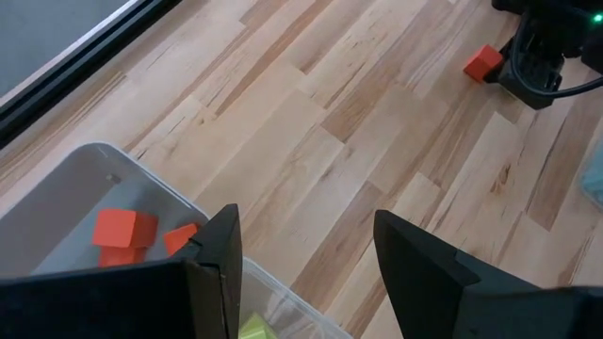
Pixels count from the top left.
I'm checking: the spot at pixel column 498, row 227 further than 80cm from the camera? no
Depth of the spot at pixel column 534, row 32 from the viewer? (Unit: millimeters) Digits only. 320
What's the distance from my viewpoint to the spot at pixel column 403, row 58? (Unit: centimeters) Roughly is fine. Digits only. 41
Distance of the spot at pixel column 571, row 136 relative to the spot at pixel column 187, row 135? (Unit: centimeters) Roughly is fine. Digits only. 51
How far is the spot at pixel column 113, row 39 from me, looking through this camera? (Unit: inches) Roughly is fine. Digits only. 14
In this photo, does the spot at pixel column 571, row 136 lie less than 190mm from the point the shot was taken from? no
